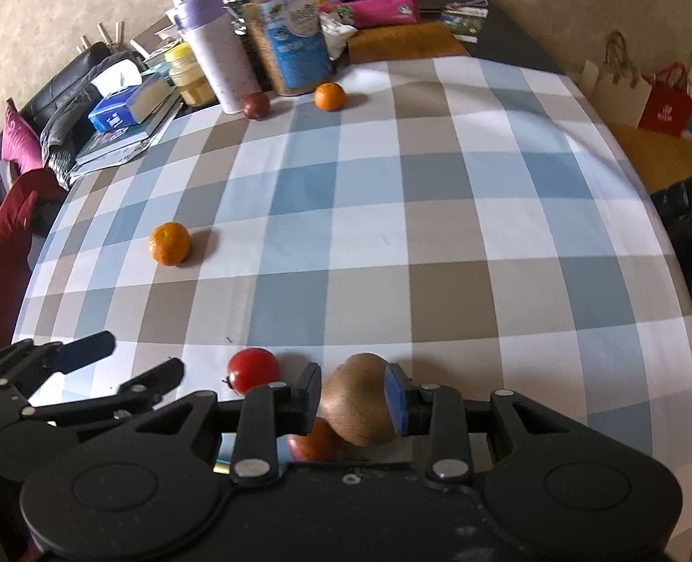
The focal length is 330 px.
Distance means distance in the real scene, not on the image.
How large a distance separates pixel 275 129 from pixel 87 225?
0.327 meters

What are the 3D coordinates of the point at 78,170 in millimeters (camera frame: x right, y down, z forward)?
(-556, -233, 512)

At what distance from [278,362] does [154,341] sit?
140mm

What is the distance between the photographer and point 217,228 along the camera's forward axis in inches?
12.87

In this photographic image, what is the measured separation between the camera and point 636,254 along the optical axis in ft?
0.734

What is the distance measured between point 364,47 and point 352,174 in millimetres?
278

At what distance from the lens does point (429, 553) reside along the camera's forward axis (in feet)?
0.117

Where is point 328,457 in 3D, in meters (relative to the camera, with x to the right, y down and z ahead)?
(-0.011, 0.105, 0.184)

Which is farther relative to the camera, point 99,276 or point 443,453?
point 99,276

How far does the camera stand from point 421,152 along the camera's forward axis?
1.053 feet

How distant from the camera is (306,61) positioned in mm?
372

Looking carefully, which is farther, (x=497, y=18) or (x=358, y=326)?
(x=497, y=18)

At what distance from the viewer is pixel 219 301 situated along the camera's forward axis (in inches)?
11.21

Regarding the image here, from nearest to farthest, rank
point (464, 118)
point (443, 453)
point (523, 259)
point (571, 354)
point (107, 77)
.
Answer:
1. point (443, 453)
2. point (571, 354)
3. point (523, 259)
4. point (464, 118)
5. point (107, 77)

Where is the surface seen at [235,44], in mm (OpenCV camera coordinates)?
(-147, -312, 349)

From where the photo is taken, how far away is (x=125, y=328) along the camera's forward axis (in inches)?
11.61

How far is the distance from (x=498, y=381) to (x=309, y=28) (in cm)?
43.3

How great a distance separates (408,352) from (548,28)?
1710mm

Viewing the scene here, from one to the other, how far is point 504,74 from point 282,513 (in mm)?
507

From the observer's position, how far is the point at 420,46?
1.349ft

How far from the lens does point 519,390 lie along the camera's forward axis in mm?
203

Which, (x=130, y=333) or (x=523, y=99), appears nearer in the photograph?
(x=130, y=333)

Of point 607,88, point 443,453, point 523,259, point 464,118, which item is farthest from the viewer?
point 607,88
